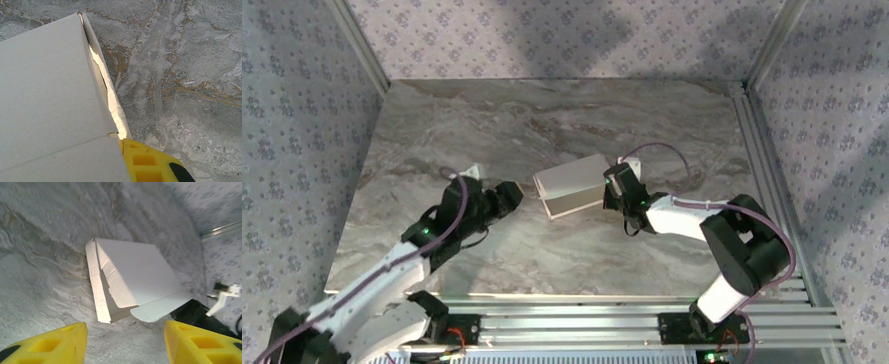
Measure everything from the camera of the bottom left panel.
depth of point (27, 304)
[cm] 18.7 centimetres
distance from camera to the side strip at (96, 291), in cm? 24.4 centimetres
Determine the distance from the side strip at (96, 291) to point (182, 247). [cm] 44.6 centimetres
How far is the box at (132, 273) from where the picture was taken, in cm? 23.5 centimetres
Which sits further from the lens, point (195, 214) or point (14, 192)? Point (195, 214)
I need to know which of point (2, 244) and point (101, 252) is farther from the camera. Point (101, 252)
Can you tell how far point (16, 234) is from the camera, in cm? 19.3 centimetres
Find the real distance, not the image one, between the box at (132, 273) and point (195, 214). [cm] 64.3 centimetres
